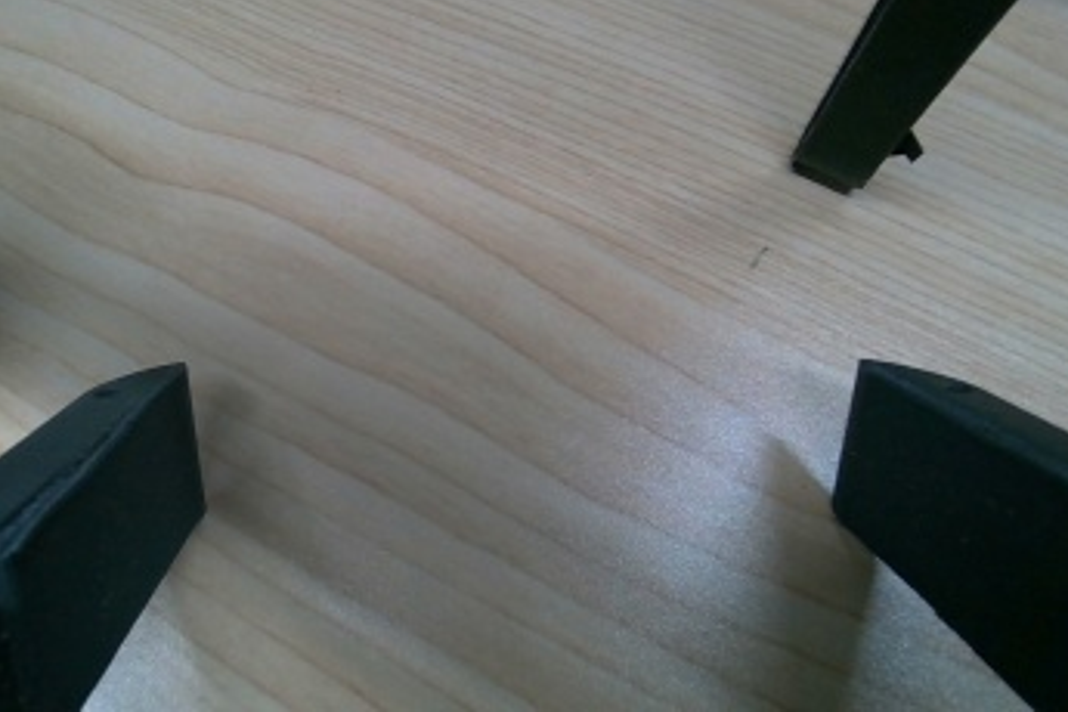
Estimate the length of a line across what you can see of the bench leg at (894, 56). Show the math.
Actual span ≈ 1.3 cm
Endpoints: (860, 33), (943, 88)
Apparent span = √((943 - 860)² + (88 - 33)²) = 100 px
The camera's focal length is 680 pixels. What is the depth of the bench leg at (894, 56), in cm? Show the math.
Distance from the camera = focal length × actual span / apparent span = 680 × 1.3 / 100 = 8.8 cm
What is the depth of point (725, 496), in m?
0.087
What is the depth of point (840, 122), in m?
0.100
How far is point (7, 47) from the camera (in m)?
0.126
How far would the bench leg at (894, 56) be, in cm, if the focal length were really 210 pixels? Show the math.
Distance from the camera = focal length × actual span / apparent span = 210 × 1.3 / 100 = 2.7 cm
